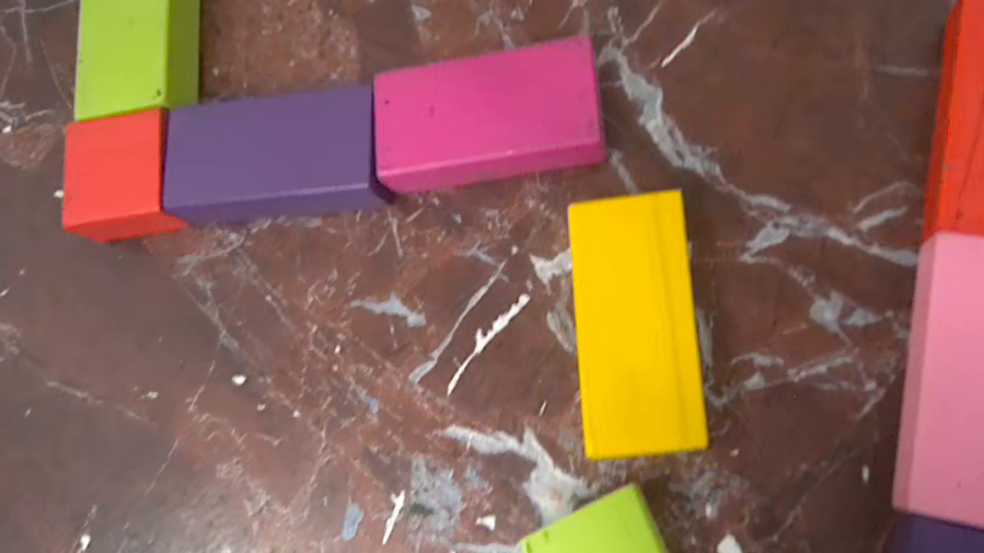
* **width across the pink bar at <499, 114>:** 1.2 inches
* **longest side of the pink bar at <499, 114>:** 2.4 inches
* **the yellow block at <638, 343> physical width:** 1.1 inches
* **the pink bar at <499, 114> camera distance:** 7.6 inches
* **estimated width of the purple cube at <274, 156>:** 1.2 inches
